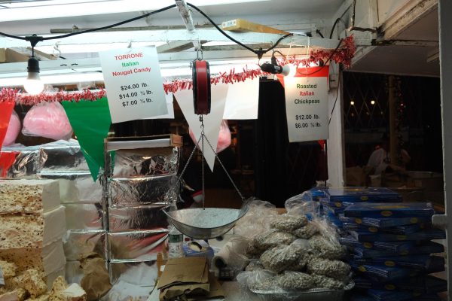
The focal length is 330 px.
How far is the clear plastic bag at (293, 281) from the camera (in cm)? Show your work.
Edge pixels: (276, 281), (313, 281)
Physical size ≈ 17.3 cm
Size in the image = 313 - 276 = 37 px
Distance from the camera = focal length * physical size / size in the image = 330 * 17.3 / 37 = 154.3 cm
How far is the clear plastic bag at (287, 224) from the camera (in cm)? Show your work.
Edge pixels: (271, 222), (307, 224)
Physical size ≈ 20.7 cm
Size in the image = sqrt((307 - 271)^2 + (224 - 222)^2) = 36 px
Distance from the camera = focal length * physical size / size in the image = 330 * 20.7 / 36 = 189.8 cm
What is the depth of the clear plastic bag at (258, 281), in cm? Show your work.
Edge pixels: (236, 279), (275, 279)
Physical size ≈ 19.3 cm
Size in the image = 275 - 236 = 39 px
Distance from the camera = focal length * physical size / size in the image = 330 * 19.3 / 39 = 163.3 cm
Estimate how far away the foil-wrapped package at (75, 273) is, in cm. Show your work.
Edge pixels: (74, 260), (74, 282)
Physical size ≈ 23.4 cm
Size in the image = 282 - 260 = 22 px
Distance from the camera = focal length * physical size / size in the image = 330 * 23.4 / 22 = 351.0 cm
